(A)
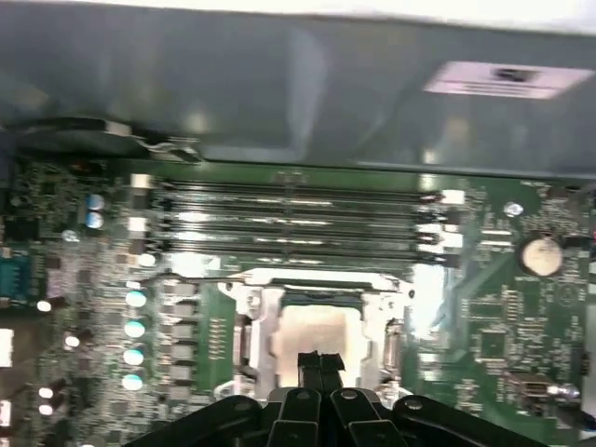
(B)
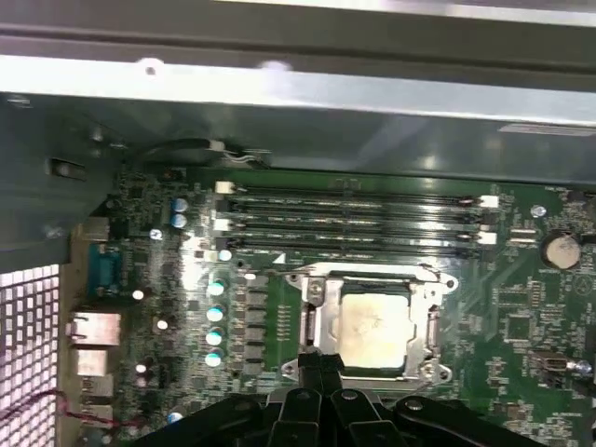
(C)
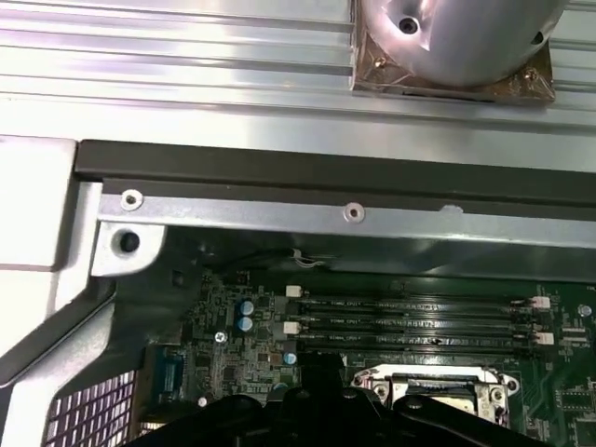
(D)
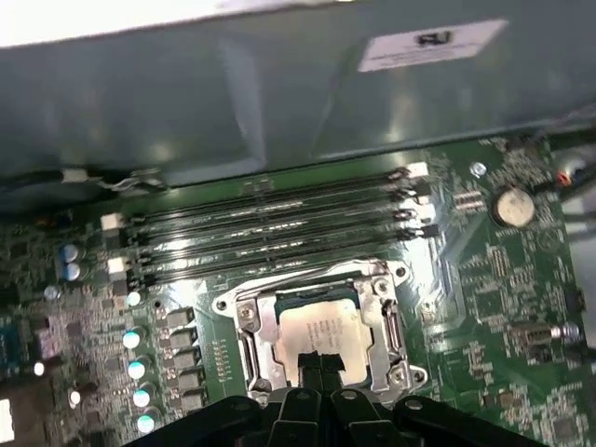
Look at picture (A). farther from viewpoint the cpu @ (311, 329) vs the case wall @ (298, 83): cpu
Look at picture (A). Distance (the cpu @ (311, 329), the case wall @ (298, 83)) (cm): 12.6
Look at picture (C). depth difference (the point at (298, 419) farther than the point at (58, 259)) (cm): 2.2
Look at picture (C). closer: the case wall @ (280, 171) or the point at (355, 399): case wall @ (280, 171)
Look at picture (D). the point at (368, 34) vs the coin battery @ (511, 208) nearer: point at (368, 34)
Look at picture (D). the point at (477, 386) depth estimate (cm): 19.7
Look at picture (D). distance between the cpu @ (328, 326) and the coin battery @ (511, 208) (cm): 11.6
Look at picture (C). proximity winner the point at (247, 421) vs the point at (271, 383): point at (247, 421)
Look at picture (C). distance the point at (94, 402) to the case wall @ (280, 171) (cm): 12.3
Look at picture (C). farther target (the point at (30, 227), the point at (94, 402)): point at (94, 402)
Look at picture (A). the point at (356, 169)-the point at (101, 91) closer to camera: point at (101, 91)
